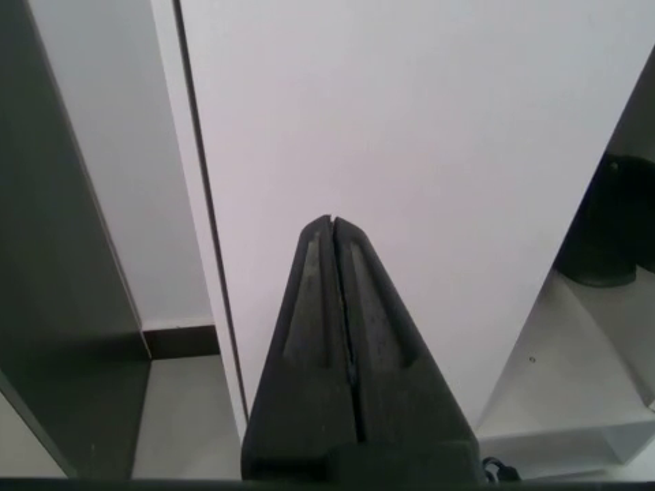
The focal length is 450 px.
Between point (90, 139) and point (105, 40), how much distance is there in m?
0.116

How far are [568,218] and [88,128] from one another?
0.485m

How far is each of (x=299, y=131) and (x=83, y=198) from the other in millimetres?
387

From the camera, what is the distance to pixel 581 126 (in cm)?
25.9

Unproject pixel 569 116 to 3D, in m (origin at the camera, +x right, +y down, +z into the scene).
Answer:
(0.133, -0.071, 0.253)

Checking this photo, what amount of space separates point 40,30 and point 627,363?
755mm

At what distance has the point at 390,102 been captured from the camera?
232 millimetres

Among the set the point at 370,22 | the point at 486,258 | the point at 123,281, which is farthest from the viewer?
the point at 123,281

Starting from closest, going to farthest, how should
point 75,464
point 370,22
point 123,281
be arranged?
point 370,22 → point 75,464 → point 123,281

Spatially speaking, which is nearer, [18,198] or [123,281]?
[18,198]

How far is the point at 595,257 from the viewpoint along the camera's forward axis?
406 mm

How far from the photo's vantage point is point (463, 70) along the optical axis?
0.744 feet

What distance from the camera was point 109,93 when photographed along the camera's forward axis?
47.0 centimetres

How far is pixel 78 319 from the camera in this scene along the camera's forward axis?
0.466 metres

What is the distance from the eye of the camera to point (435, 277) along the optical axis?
0.321m

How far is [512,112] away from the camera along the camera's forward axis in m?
0.246

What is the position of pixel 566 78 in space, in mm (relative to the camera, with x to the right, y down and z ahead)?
(124, -87, 238)

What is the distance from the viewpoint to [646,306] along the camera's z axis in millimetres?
528

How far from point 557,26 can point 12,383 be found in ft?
1.446

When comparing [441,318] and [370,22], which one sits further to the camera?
[441,318]

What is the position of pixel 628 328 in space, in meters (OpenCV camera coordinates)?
(0.362, 0.100, 0.557)

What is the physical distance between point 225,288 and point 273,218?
68 millimetres

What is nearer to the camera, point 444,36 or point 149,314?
point 444,36
